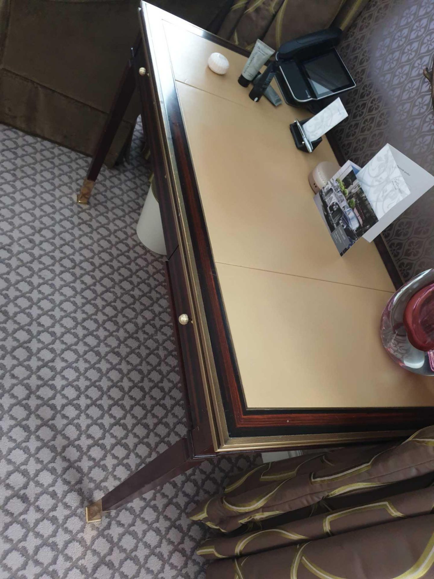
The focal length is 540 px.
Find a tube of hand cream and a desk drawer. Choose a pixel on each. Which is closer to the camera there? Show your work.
Tube of hand cream: at (255, 62), depth ≈ 146.6 cm
Desk drawer: at (186, 341), depth ≈ 113.4 cm
Compare the depths: 113.4 < 146.6
Closer to the camera: desk drawer
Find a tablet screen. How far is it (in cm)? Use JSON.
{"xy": [327, 74], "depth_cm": 159.4}
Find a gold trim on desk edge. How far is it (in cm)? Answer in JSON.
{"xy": [180, 236], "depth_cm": 116.2}
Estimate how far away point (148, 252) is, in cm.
195.8
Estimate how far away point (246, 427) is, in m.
1.000
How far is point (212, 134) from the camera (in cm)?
134.1
